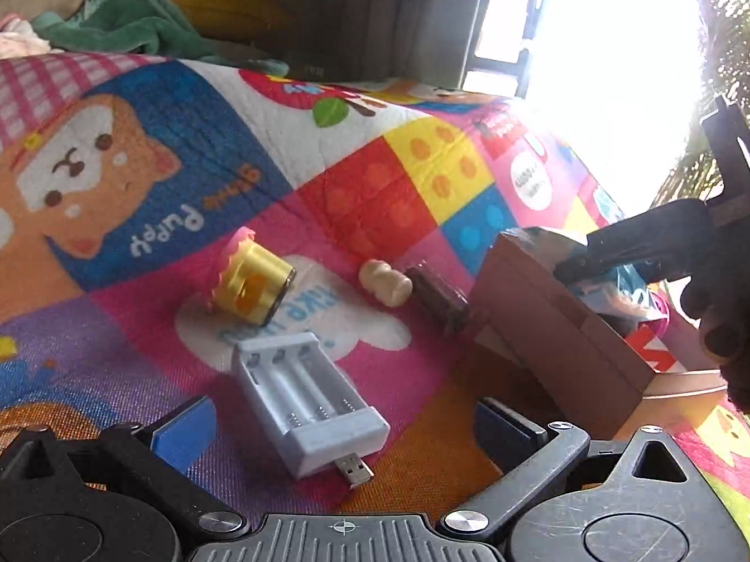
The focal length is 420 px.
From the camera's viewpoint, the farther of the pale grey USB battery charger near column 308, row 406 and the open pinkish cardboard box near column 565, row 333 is the open pinkish cardboard box.
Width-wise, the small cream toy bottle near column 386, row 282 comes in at three centimetres.
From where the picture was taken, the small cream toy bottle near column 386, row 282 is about thirty-one centimetres away.
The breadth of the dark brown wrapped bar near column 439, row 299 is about three centimetres.
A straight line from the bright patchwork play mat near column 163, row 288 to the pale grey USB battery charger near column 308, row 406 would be thirteen centimetres long.
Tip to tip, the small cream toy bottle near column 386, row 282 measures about four centimetres.
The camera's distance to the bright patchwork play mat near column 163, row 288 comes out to twenty-six centimetres.
